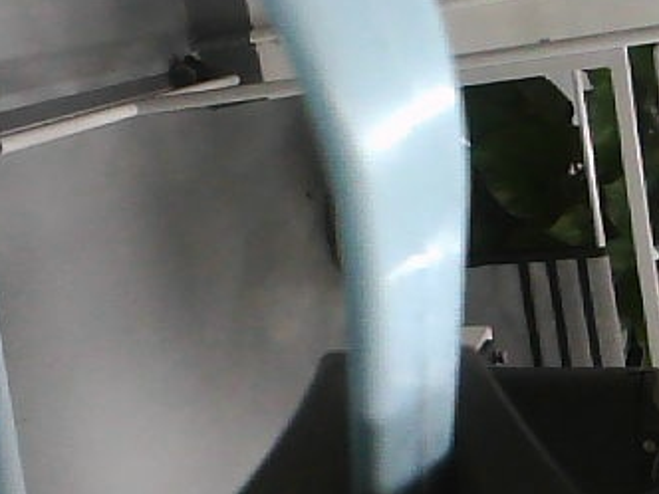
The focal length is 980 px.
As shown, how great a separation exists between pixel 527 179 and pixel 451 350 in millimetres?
1858

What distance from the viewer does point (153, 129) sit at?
1.601 m

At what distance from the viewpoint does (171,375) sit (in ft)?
5.308

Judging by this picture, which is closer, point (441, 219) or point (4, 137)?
point (441, 219)

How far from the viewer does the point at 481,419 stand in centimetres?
10.6

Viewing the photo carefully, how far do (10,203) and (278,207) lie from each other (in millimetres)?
725

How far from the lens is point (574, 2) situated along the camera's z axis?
56.63 inches

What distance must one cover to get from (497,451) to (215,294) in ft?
5.445

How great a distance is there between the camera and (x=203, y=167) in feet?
5.671

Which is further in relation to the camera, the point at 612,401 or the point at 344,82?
the point at 612,401

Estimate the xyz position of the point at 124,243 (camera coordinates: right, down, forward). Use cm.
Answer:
(-31.2, -0.8, 151.8)

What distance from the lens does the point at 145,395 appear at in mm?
1554

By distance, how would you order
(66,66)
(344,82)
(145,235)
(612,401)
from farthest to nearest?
(145,235) → (66,66) → (612,401) → (344,82)

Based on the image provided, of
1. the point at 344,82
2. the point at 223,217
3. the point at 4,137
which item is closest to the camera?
the point at 344,82

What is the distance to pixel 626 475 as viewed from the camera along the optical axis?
458 millimetres

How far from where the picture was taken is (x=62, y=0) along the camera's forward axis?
4.606 ft

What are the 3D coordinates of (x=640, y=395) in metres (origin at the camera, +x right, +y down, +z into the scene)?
(0.150, 0.072, 0.474)

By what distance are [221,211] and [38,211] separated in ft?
1.522

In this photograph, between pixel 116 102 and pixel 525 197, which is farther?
pixel 525 197

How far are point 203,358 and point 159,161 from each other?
344 millimetres

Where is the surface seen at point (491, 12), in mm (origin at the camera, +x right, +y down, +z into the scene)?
(250, -365, 1492)

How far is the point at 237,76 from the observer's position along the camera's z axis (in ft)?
5.521
